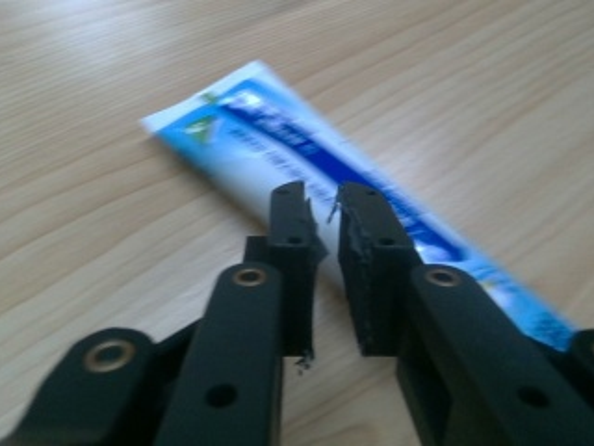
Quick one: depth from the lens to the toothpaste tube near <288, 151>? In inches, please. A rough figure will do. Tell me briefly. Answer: Somewhere near 6 in.
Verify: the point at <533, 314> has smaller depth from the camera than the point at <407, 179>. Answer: yes
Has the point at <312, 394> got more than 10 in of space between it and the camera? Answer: no
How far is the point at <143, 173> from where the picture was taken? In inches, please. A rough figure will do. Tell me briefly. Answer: Approximately 6 in.
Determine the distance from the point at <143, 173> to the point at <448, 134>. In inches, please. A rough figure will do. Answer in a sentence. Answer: The distance is about 5 in.
